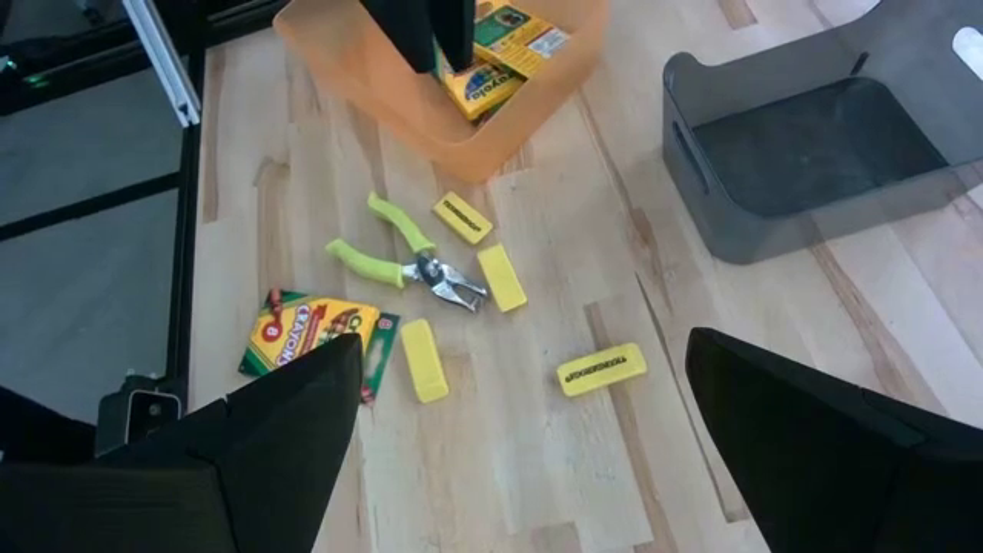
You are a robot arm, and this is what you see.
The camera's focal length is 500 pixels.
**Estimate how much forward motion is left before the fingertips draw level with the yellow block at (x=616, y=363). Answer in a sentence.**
The forward offset of the yellow block at (x=616, y=363) from the gripper's fingertips along the tool axis is 0.195 meters.

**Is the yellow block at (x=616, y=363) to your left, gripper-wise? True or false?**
false

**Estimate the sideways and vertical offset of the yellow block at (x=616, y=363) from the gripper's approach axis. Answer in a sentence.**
The alignment correction needed for the yellow block at (x=616, y=363) in the gripper's frame is 0.073 meters right and 0.116 meters down.

